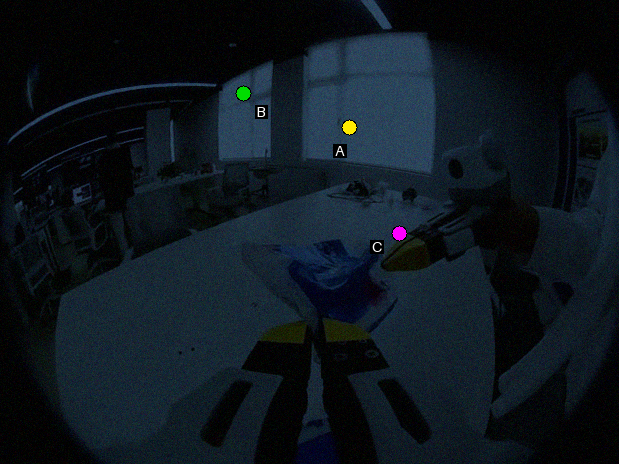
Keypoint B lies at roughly 307 centimetres from the camera.
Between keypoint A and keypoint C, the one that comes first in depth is keypoint C.
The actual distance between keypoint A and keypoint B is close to 237 centimetres.
